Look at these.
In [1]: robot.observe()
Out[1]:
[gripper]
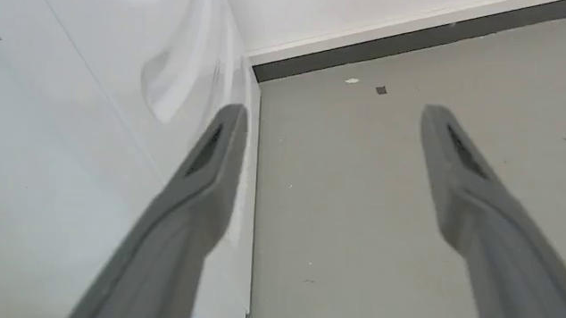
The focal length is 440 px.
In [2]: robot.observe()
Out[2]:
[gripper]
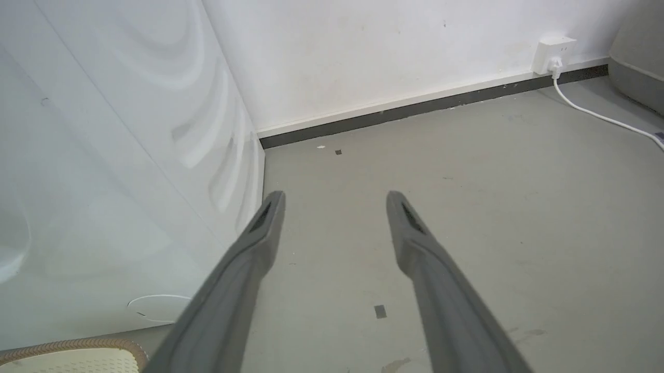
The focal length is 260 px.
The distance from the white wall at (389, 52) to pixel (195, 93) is 20.1 inches.
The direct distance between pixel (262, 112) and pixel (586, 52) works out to 40.7 inches.
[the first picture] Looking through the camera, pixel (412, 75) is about 30.4 inches away.
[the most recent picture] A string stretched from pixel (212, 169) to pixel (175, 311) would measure 9.4 inches.
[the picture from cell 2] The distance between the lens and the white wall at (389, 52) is 26.8 inches.
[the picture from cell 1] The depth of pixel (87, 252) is 13.8 inches.
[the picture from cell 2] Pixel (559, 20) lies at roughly 26.8 inches from the camera.
